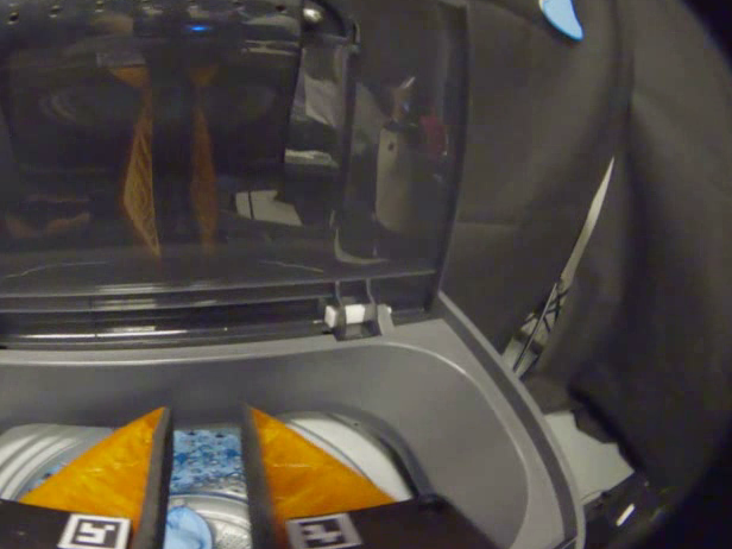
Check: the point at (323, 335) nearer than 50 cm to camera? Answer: yes
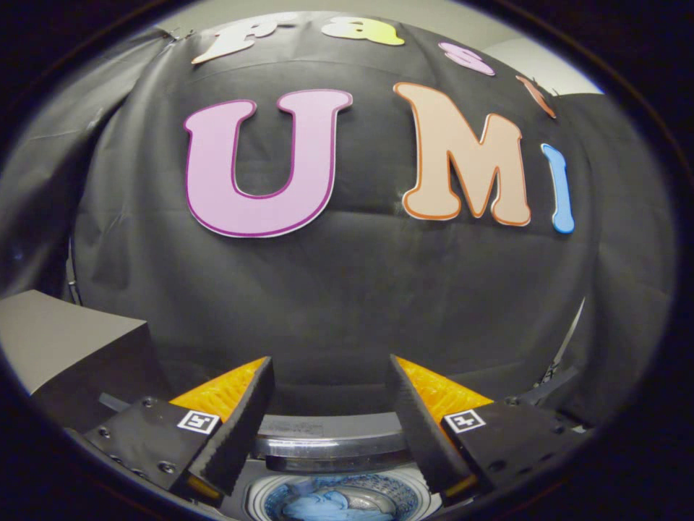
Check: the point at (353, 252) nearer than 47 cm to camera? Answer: yes
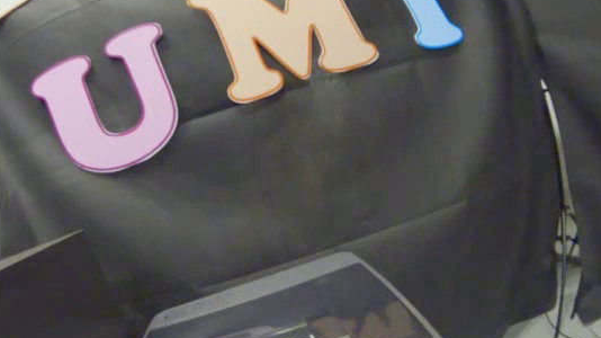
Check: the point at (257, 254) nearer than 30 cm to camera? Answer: no
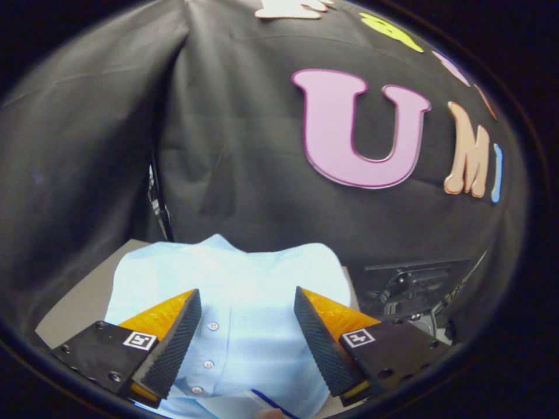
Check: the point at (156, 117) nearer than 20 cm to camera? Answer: no
